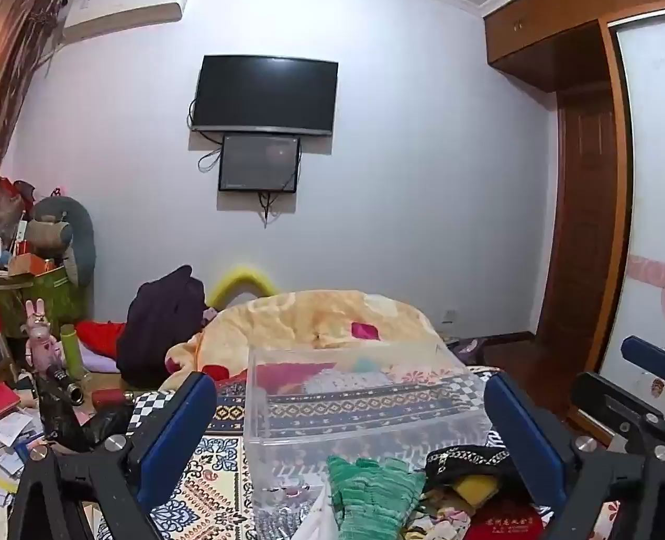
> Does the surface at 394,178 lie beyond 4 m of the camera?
no
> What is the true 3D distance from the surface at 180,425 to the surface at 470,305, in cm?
221.6
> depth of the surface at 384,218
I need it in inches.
70.5
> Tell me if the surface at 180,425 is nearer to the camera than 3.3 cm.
no
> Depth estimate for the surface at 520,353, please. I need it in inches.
79.1
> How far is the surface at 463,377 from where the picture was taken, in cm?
46.2
